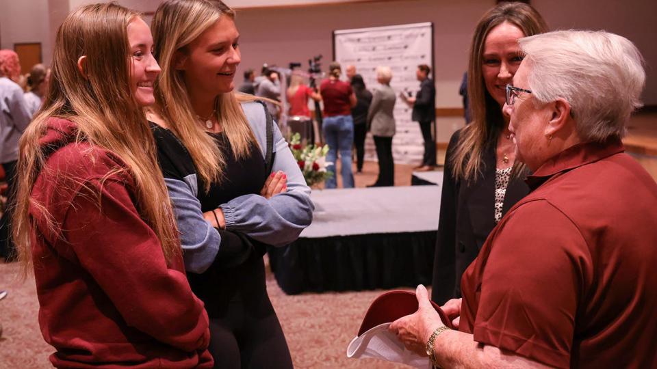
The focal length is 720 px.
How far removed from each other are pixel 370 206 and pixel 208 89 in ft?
12.9

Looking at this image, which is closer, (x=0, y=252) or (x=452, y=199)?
(x=452, y=199)

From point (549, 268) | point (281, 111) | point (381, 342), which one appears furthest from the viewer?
point (281, 111)

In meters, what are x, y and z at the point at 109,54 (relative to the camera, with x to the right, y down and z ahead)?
(-0.43, -0.26, 1.44)

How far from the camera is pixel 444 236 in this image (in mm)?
2186

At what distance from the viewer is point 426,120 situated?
10336 mm

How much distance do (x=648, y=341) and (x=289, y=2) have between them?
39.0ft

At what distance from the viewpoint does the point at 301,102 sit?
9.40 meters

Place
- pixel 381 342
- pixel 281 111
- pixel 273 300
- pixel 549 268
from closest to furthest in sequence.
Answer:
pixel 549 268
pixel 381 342
pixel 273 300
pixel 281 111

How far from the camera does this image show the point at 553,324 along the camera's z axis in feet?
3.60

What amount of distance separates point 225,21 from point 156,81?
24 cm

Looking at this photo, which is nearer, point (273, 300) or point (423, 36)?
point (273, 300)

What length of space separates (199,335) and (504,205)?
92 centimetres

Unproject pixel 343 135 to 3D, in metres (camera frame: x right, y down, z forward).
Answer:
(0.18, -0.58, 8.57)

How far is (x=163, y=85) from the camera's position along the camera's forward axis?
6.00ft

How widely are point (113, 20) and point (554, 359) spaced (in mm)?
1031

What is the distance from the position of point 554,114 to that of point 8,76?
5.47 meters

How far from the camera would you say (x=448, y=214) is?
7.14ft

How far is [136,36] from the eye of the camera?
1.51m

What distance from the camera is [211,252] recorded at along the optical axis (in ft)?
5.55

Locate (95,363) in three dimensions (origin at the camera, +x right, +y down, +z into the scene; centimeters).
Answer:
(-43, 33, 132)

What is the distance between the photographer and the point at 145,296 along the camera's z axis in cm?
132

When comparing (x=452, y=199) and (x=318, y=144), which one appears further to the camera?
(x=318, y=144)
